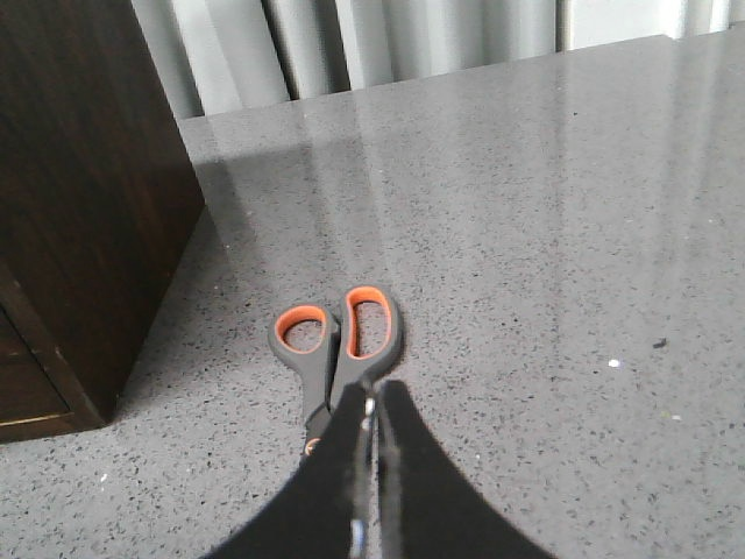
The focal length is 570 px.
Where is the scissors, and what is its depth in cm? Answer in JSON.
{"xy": [332, 363], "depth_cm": 30.4}
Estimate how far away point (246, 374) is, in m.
0.32
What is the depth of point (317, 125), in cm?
63.2
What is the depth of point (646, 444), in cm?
24.2
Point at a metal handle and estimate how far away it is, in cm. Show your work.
Location: (355, 367)
Edge pixels: (340, 345), (399, 353)
Span in pixels = √((399 − 340)² + (353 − 345)²) = 60 px
Real span ≈ 3.3 cm
Distance = focal length × real span ÷ span in pixels = 570 × 3.3 ÷ 60 = 31.4 cm
